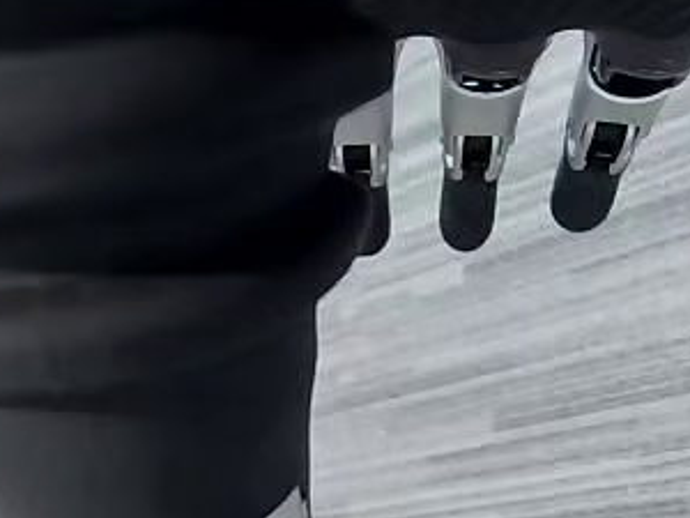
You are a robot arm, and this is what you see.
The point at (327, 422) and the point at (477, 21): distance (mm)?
746 mm
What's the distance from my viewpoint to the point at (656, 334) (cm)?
60.2 cm
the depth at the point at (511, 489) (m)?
0.610 m
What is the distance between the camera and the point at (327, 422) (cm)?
79.1 cm
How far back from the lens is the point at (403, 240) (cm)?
85.0 cm
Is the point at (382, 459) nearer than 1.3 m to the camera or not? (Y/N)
Y
